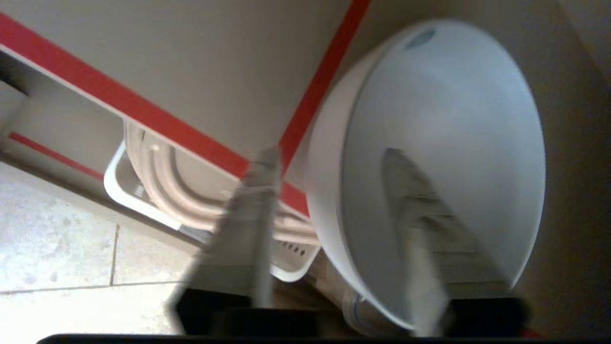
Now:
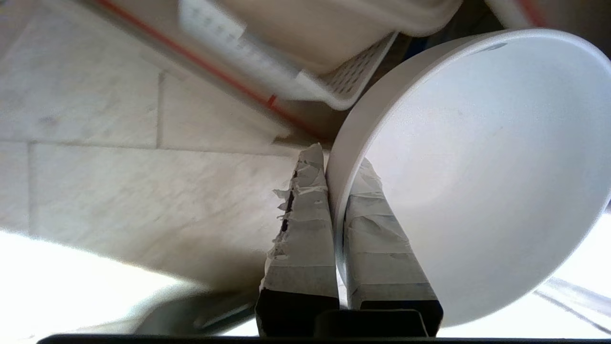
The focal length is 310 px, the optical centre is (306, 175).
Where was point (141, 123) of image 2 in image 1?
[94, 261]
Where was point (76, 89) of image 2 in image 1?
[24, 234]
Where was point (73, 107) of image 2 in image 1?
[19, 253]
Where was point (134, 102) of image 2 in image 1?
[88, 241]
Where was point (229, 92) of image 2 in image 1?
[184, 238]
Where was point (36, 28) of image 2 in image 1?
out of view
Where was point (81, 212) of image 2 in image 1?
out of view
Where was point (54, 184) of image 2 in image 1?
out of view
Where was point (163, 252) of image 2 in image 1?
out of view
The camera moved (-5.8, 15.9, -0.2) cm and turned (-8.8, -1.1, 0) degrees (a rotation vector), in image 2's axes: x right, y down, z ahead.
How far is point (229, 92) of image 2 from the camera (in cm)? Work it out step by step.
Same point in image 1: (184, 238)
Lens distortion: small
Without the rotation = (184, 238) rotated by (8.8, 1.1, 0) degrees = (193, 189)
Shift in y = 189 − 92 = 97 px
Pixels from centre = 189 − 175 = 14 px
Depth = (focal length × move down − pixels from centre × move ahead) ÷ shift = (310 × 15.9 − 14 × (-0.2)) ÷ 97 = (4929 − (-2.8)) ÷ 97 = 4931.8 ÷ 97 = 50.8 cm
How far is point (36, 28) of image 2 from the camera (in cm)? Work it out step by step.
Same point in image 1: out of view, so can't triangulate
Depth ≈ 46.2 cm
